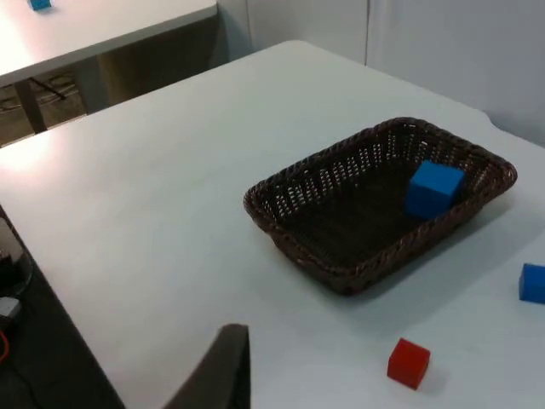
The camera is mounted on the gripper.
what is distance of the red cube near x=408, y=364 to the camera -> 46.1 cm from the camera.
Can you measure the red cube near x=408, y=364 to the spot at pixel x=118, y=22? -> Estimated: 112.5 cm.
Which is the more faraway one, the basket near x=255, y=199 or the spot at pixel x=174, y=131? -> It's the spot at pixel x=174, y=131.
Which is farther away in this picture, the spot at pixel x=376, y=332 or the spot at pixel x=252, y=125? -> Farther: the spot at pixel x=252, y=125
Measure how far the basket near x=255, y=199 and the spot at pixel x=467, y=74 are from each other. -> ~45.9 cm
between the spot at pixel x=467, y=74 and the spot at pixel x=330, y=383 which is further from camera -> The spot at pixel x=467, y=74, I'd say.
